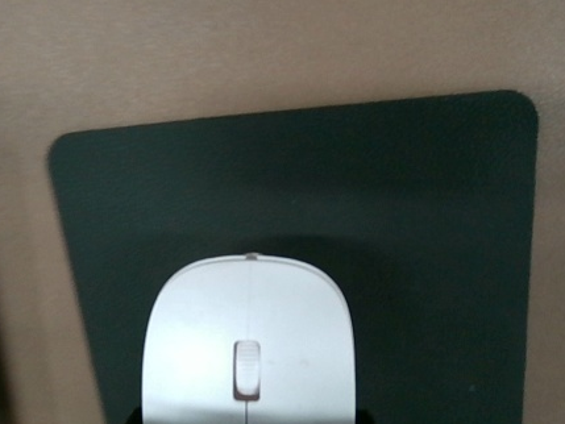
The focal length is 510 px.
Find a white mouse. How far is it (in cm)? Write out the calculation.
Position in the image: (248, 364)
Edges: (142, 411), (354, 411)
Size in pixels = 354 - 142 = 212 px
True size ≈ 5.4 cm
Depth = focal length × true size / size in pixels = 510 × 5.4 / 212 = 13.0 cm
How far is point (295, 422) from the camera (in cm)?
13.0
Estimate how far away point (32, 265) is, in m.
0.18
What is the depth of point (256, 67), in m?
0.16
